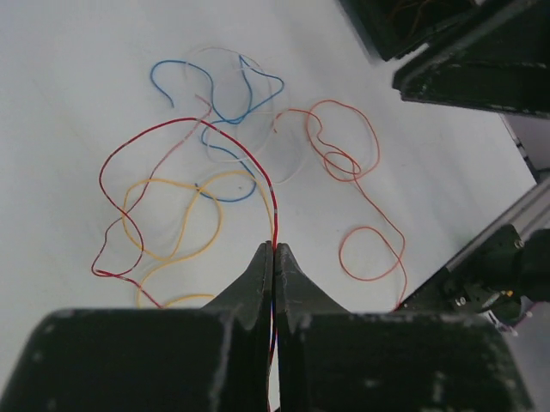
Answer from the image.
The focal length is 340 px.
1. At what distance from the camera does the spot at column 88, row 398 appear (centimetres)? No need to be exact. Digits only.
3
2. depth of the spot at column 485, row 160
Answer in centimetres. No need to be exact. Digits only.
59
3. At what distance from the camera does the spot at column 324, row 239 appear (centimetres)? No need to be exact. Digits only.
45
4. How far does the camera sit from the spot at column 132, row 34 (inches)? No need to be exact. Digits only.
16
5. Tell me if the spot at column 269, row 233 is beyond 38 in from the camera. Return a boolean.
false
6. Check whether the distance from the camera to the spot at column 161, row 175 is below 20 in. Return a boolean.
true
